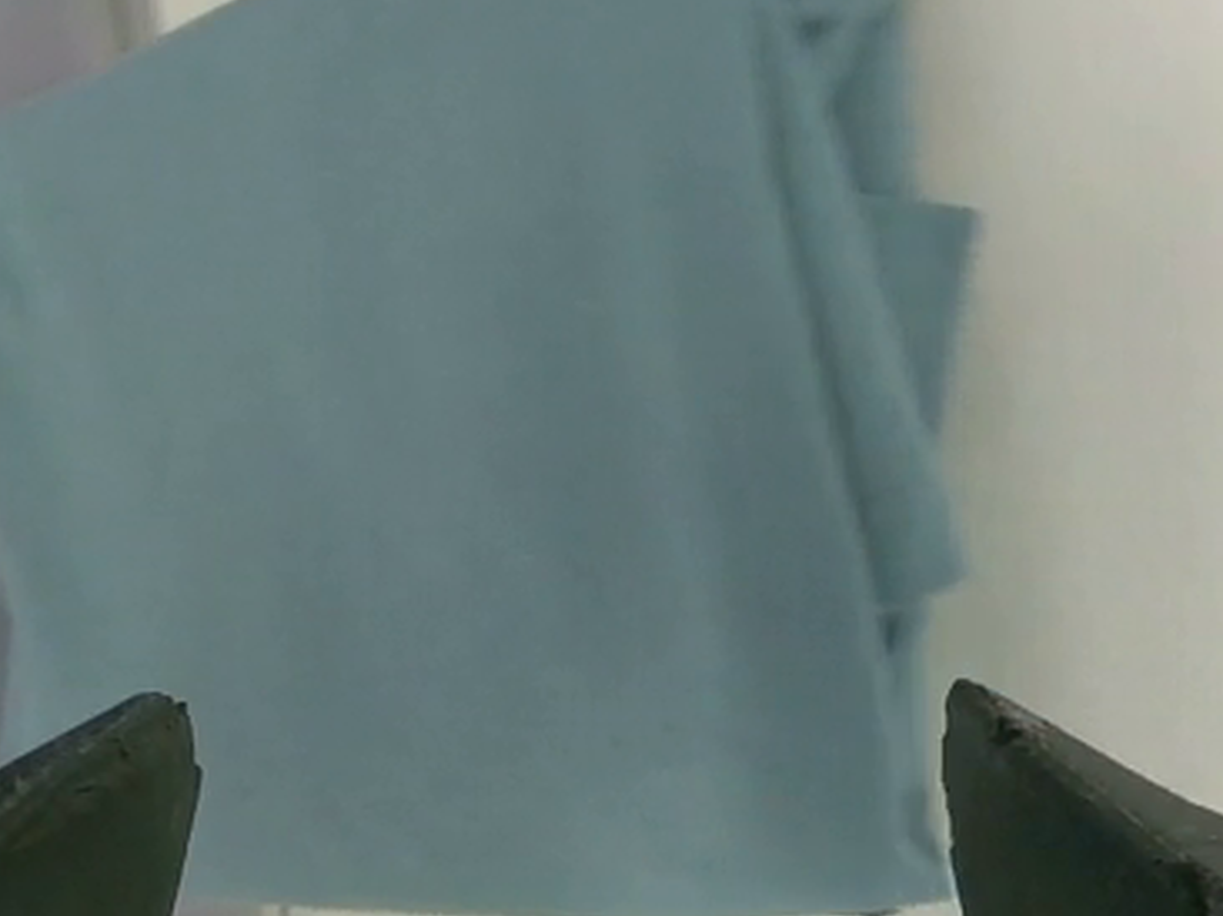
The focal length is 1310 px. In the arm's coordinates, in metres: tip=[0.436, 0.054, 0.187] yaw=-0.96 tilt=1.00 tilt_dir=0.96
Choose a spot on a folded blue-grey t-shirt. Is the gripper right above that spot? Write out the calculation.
Folded blue-grey t-shirt: at (436, 389)
Where the gripper would land: (860, 677)
Error right in the picture ≈ -0.095 m
Error up in the picture ≈ 0.064 m
Picture right, in the arm's axes = (cos(yaw), sin(yaw)) = (cos(-0.96), sin(-0.96)) = (0.574, -0.819)
Picture up, in the arm's axes = (-sin(yaw), cos(yaw)) = (0.819, 0.574)
Move = error right * picture right + error up * picture up = -0.095 * (0.574, -0.819) + 0.064 * (0.819, 0.574) = (-0.002, 0.115) m
Target = tip + move = (0.436, 0.054) + (-0.002, 0.115) = (0.434, 0.169) m
Distance to move = sqrt((-0.002)^2 + 0.115^2) = 0.115 m
Lined up (within 0.02 m)? 0.115 >= 0.02, so no
